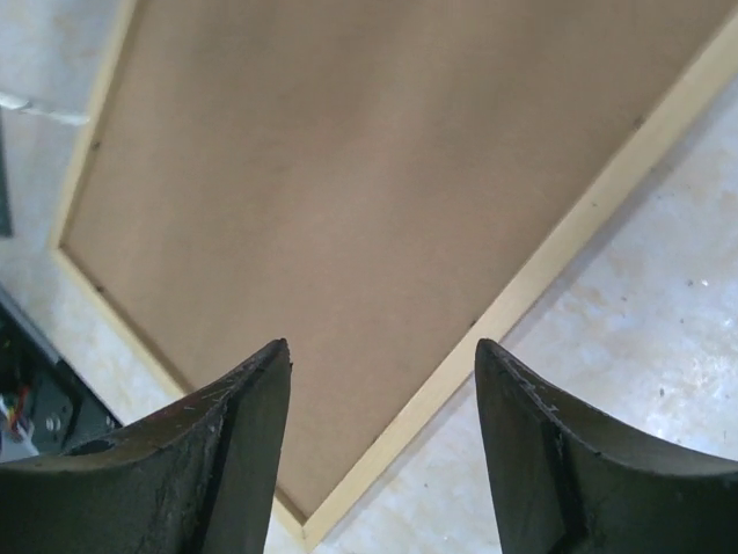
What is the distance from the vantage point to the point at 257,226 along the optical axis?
0.332 m

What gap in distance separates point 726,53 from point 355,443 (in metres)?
0.283

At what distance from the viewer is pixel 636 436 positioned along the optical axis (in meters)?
0.078

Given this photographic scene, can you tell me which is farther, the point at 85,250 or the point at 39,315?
the point at 39,315

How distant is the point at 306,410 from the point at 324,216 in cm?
13.2

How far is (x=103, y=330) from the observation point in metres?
0.448

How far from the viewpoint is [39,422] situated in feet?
1.658

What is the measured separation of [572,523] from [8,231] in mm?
565

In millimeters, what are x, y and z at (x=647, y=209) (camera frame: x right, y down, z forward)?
(127, -31, 222)

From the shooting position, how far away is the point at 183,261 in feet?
1.229

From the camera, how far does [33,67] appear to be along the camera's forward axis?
0.430 meters

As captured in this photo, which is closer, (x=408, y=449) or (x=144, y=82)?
(x=408, y=449)

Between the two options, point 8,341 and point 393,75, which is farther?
point 8,341

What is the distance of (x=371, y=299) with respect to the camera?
29.7cm

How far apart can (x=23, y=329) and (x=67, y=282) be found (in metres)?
0.093

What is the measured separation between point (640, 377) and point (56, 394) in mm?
497

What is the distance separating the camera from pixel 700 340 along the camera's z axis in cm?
21.9

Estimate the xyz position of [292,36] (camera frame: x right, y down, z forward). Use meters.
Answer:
(-0.044, -0.140, 0.295)

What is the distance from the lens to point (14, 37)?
0.435 meters

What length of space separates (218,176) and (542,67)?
0.216 m

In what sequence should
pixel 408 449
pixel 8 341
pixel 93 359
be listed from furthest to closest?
pixel 8 341, pixel 93 359, pixel 408 449

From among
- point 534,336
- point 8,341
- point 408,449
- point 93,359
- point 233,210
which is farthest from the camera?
point 8,341

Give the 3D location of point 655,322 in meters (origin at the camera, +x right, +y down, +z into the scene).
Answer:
(0.135, 0.022, 0.228)
